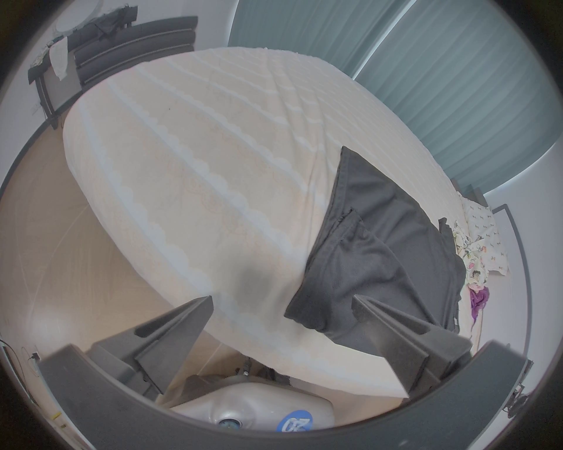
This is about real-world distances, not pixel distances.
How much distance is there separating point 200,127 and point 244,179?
4.07 inches

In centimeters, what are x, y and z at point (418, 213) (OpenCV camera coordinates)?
(31.3, -2.6, 27.0)

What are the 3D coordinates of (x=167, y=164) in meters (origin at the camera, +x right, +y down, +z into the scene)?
(-0.121, -0.064, 0.134)

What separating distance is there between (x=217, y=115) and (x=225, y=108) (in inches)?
1.03

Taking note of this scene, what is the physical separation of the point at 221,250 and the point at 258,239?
3.5 cm

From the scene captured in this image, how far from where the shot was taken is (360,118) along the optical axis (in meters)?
0.374

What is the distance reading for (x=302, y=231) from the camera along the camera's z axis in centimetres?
16.0

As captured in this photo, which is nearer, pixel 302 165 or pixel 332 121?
pixel 302 165

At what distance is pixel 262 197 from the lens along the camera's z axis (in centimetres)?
15.9

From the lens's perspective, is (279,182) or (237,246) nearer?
(237,246)

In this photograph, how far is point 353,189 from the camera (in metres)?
0.210

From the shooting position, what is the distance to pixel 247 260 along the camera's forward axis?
13.2cm

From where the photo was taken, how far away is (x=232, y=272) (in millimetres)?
124

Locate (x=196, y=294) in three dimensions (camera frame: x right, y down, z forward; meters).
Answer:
(-0.070, 0.058, 0.110)

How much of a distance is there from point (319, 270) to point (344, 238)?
0.163 ft

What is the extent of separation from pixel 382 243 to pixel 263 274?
154 millimetres

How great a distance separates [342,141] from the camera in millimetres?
266

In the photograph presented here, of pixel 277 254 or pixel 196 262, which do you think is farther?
pixel 277 254

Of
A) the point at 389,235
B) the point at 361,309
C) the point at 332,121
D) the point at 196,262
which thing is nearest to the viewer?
the point at 361,309

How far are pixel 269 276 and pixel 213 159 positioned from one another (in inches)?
5.46

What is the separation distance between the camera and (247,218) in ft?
0.476

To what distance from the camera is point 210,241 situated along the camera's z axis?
0.414 feet

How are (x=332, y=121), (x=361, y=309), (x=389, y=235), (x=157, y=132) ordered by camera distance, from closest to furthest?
(x=361, y=309)
(x=157, y=132)
(x=389, y=235)
(x=332, y=121)
